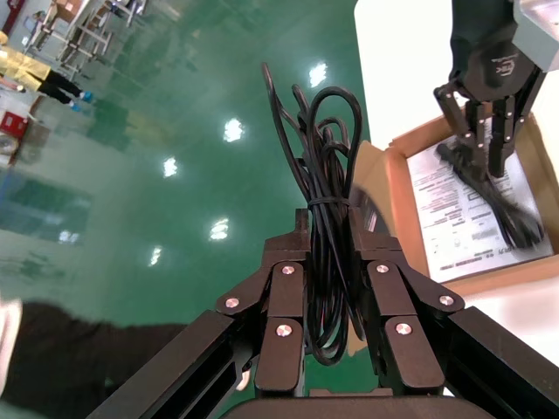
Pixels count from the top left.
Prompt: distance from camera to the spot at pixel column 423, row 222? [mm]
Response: 529

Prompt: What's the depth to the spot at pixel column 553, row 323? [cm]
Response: 39.2

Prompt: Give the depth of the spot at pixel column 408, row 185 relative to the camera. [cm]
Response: 55.5

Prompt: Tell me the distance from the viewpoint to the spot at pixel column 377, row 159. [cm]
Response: 57.9

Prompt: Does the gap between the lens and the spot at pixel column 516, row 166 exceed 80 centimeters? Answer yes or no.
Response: No.

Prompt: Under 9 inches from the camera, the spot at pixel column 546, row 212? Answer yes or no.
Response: No.

